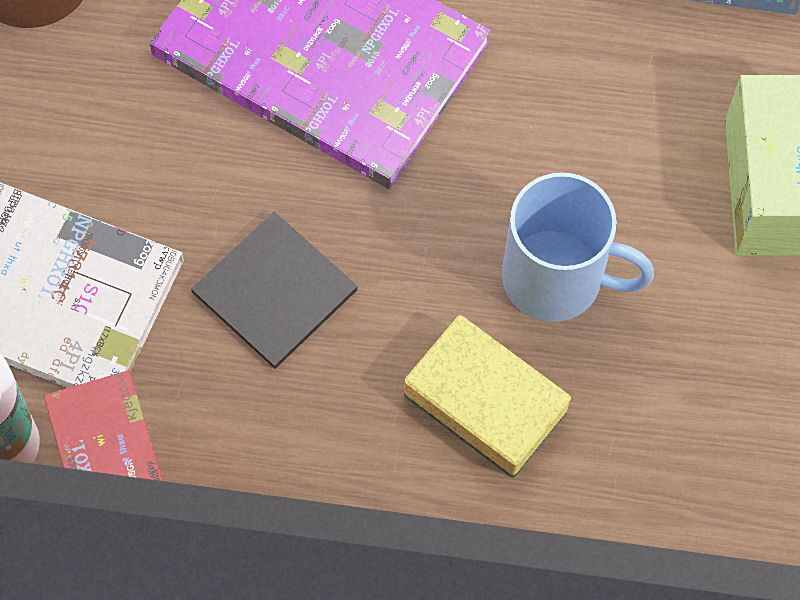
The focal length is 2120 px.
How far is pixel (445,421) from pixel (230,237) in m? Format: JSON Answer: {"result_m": 0.23}
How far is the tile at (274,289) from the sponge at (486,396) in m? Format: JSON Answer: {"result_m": 0.19}
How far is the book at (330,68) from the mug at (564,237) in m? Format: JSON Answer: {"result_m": 0.23}
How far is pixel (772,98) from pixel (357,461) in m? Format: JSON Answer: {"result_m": 0.42}
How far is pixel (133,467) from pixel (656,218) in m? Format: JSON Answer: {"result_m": 0.49}
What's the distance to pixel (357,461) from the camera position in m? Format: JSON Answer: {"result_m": 1.61}
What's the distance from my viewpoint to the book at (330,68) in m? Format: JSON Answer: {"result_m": 1.70}
